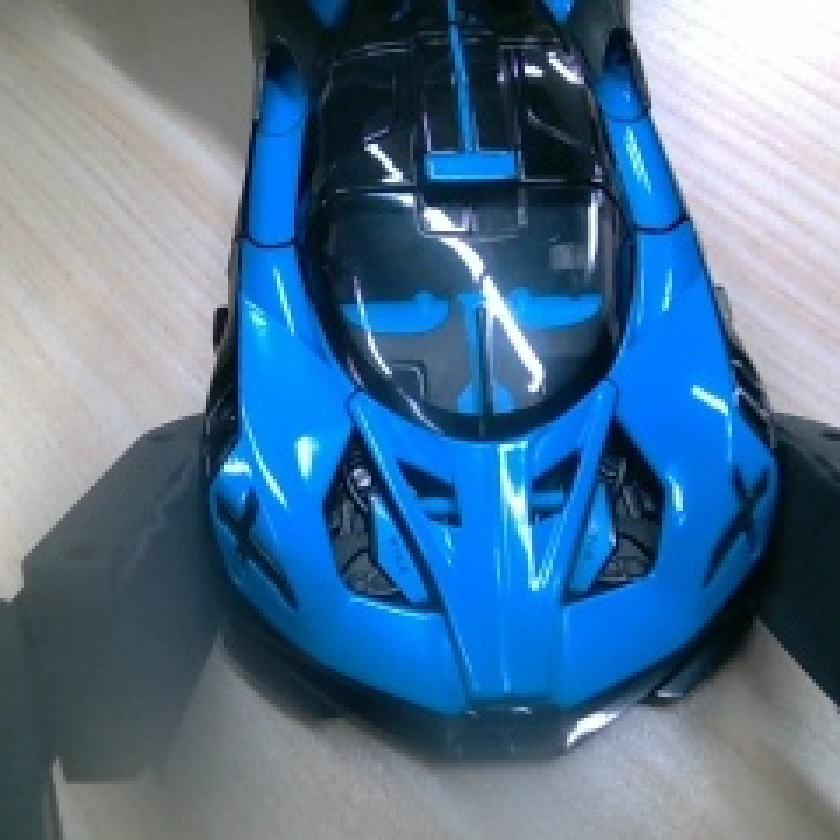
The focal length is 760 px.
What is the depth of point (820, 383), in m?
0.120
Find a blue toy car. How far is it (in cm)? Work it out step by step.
Location: (488, 463)
Edge pixels: (215, 378), (754, 378)
Apparent size = 754 - 215 = 539 px
True size: about 5.8 cm
Depth = focal length * true size / apparent size = 760 * 5.8 / 539 = 8.2 cm
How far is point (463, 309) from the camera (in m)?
0.082
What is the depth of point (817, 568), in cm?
7.5
